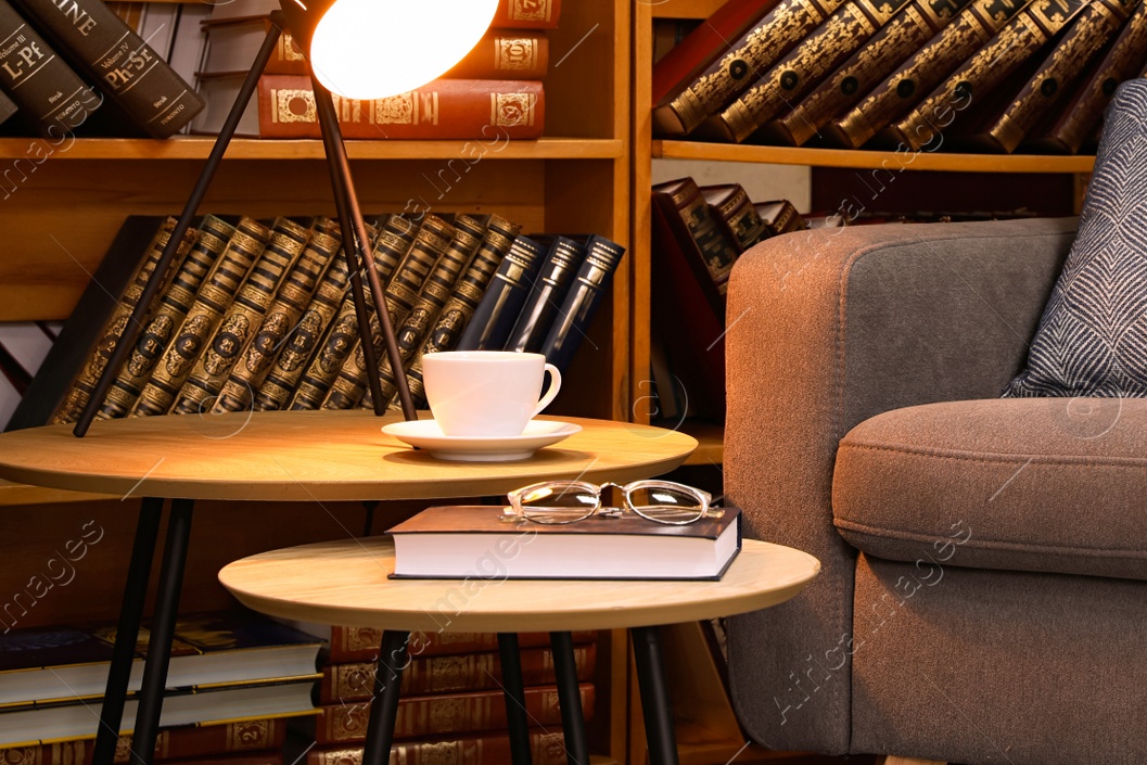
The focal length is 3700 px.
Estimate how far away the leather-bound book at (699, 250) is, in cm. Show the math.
Opposite edges: (652, 186), (723, 311)
Actual size ≈ 13.1 cm
Size in the image = √((723 - 652)² + (311 - 186)²) = 144 px
Depth = focal length · actual size / size in the image = 3700 · 13.1 / 144 = 336.6 cm
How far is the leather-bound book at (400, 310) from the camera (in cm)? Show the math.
Opposite edges: (449, 220), (344, 409)
Actual size ≈ 18.9 cm
Size in the image = √((449 - 344)² + (409 - 220)²) = 216 px
Depth = focal length · actual size / size in the image = 3700 · 18.9 / 216 = 323.8 cm
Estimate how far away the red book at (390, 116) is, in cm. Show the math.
Opposite edges: (205, 107), (545, 107)
Actual size ≈ 29.5 cm
Size in the image = 545 - 205 = 340 px
Depth = focal length · actual size / size in the image = 3700 · 29.5 / 340 = 321.0 cm
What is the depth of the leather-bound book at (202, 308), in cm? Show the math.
Opposite edges: (259, 223), (144, 415)
Actual size ≈ 19.0 cm
Size in the image = √((259 - 144)² + (415 - 223)²) = 224 px
Depth = focal length · actual size / size in the image = 3700 · 19.0 / 224 = 313.8 cm
